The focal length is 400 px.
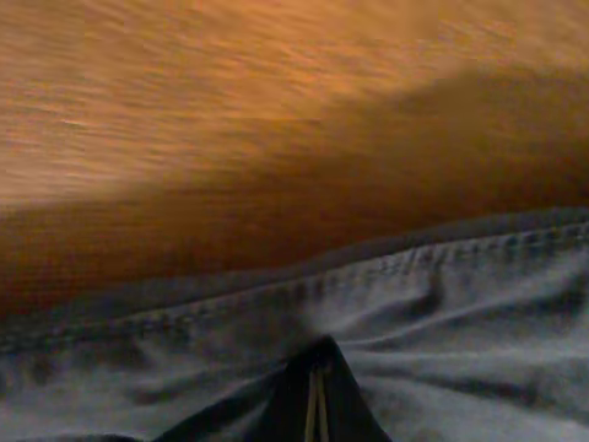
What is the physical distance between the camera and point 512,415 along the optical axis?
0.124 metres

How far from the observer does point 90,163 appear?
9.1 centimetres

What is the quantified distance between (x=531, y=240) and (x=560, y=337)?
0.035 m

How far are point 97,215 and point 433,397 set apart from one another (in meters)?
0.105

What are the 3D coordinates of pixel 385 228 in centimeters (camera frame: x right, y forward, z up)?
(2.4, 10.1, -0.2)

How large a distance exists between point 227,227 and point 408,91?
0.053 m

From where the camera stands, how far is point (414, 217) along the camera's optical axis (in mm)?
102

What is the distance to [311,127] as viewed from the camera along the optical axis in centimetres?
9.2

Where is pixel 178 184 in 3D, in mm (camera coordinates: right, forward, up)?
(-26, 93, 8)

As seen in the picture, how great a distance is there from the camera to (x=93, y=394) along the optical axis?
10.5 centimetres

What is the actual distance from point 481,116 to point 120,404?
4.64 inches

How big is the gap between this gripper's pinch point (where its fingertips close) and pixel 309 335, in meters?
0.008

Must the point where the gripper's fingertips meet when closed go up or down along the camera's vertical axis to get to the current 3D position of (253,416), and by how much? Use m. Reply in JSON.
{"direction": "down", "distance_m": 0.020}

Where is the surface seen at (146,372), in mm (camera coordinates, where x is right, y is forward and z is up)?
(-37, 103, -38)

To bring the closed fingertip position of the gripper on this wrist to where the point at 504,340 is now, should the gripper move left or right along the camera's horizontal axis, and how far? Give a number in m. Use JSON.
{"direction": "right", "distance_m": 0.056}

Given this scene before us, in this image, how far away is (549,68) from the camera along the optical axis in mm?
90

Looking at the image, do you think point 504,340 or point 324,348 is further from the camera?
point 504,340

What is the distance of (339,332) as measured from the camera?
103mm

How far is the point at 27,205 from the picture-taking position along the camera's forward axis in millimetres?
93

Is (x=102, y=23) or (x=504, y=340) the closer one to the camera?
(x=102, y=23)

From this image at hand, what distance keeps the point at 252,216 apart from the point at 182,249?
19 mm

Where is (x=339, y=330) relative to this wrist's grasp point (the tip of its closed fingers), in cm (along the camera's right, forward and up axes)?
(0.6, 0.8, 0.6)

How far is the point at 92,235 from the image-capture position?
0.095 m

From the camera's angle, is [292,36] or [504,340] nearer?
[292,36]

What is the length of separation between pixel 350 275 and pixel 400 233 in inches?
0.70
